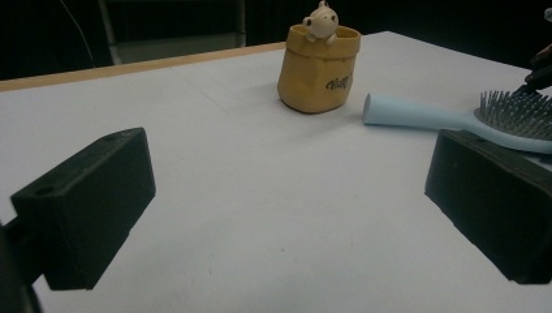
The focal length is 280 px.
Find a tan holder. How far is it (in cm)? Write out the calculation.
Location: (315, 81)
Opposite edges: (309, 112), (323, 39)
Apparent span = sqrt((323 - 309)^2 + (112 - 39)^2) = 74 px
True span ≈ 7.2 cm
Depth = focal length * true span / apparent span = 280 * 7.2 / 74 = 27.2 cm
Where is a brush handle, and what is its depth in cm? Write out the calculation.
Location: (388, 111)
Opposite edges: (363, 109), (462, 115)
Apparent span = sqrt((462 - 363)^2 + (115 - 109)^2) = 99 px
True span ≈ 10.1 cm
Depth = focal length * true span / apparent span = 280 * 10.1 / 99 = 28.6 cm
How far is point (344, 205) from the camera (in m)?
0.198
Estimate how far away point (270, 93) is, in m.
0.345
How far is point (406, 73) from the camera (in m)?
0.435
